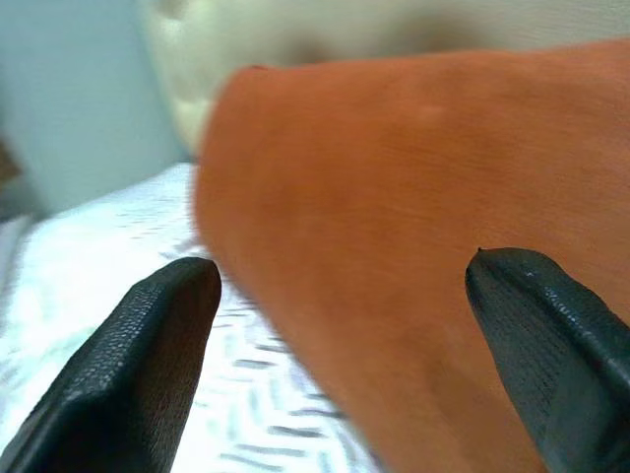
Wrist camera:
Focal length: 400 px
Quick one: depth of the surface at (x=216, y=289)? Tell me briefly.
Estimated at 10.2 cm.

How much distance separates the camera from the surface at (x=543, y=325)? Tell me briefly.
Depth: 6.9 cm.

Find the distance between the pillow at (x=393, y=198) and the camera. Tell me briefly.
Roughly 18.9 cm.

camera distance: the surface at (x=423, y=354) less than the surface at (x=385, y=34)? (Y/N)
Y

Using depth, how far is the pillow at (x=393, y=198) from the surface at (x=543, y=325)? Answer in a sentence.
My estimate is 12.5 cm.

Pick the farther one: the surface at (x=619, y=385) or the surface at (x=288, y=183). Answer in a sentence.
The surface at (x=288, y=183), it's more distant.

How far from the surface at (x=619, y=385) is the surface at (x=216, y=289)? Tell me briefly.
About 8.4 cm, straight-line.

